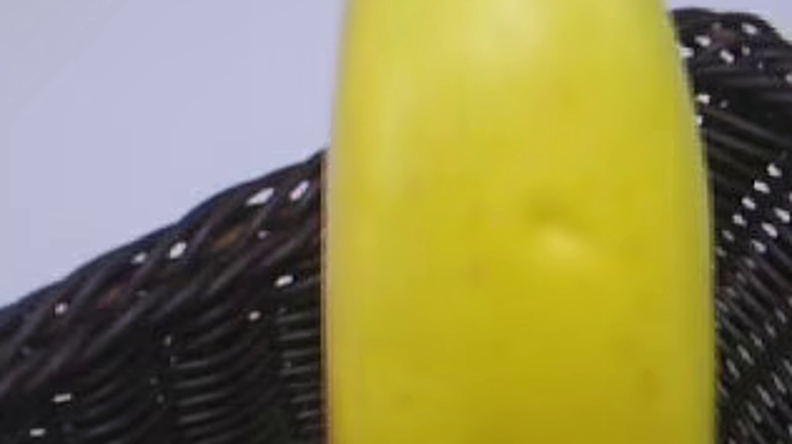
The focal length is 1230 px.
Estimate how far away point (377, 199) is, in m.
0.09
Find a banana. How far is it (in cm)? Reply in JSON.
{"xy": [517, 302], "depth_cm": 8.8}
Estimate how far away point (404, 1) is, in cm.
9.3
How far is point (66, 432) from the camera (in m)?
0.21
